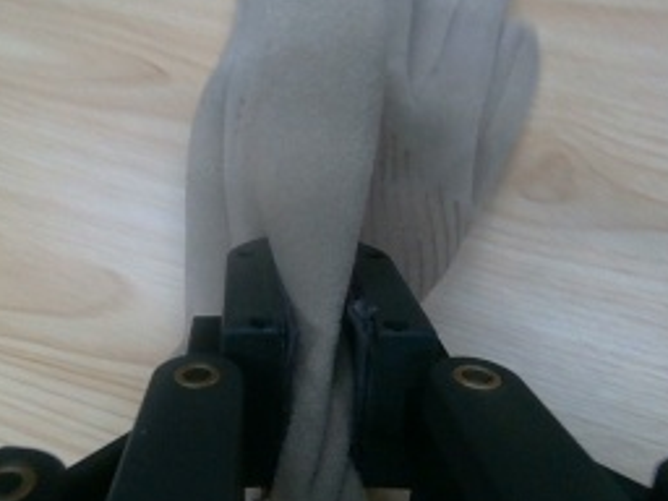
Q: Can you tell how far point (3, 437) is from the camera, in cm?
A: Maybe 11.7 cm.
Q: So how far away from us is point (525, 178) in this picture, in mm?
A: Roughly 144 mm.
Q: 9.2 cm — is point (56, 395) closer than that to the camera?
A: no
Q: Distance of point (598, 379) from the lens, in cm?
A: Somewhere near 12.6 cm.
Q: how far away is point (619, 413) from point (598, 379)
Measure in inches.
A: It comes to 0.3 in.
